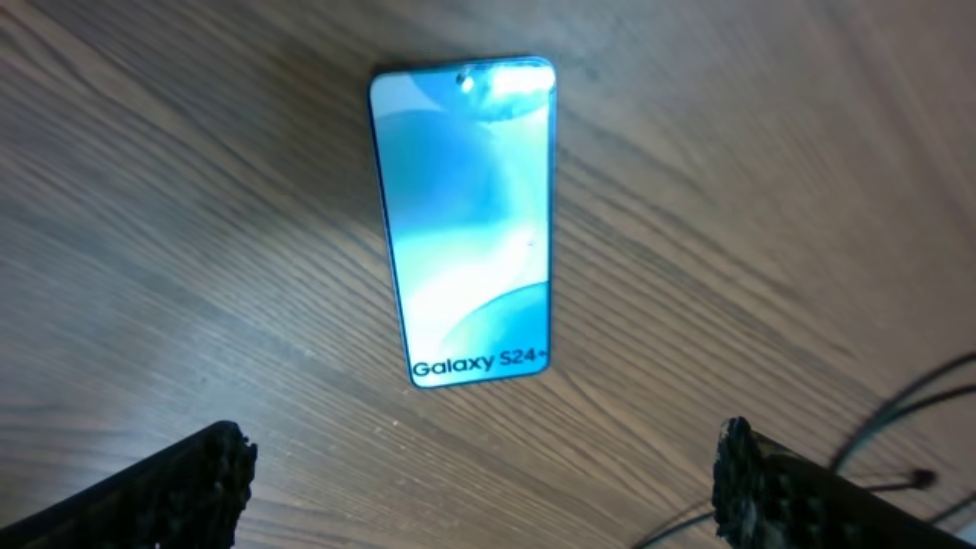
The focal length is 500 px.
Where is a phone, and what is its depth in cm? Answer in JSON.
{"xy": [462, 115], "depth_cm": 20.1}
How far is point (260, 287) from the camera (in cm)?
23.0
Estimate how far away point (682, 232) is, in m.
0.254
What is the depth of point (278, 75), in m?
0.192
